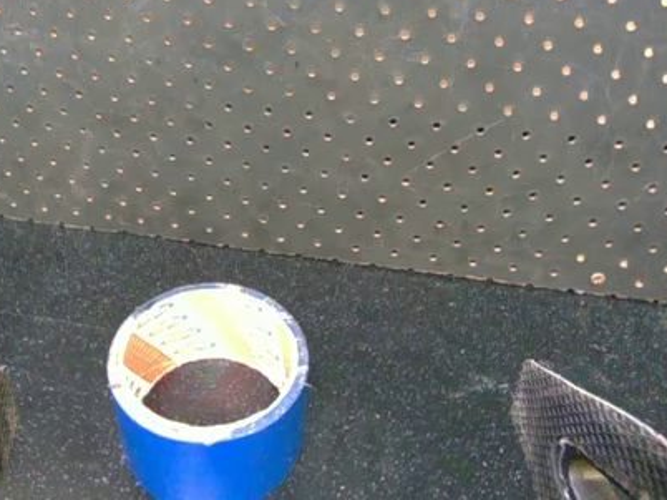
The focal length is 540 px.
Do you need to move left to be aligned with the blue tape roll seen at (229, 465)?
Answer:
Yes.
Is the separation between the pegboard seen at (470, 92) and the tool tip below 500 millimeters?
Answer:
Yes.
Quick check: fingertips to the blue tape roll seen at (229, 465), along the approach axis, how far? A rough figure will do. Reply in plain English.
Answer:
47 millimeters more.
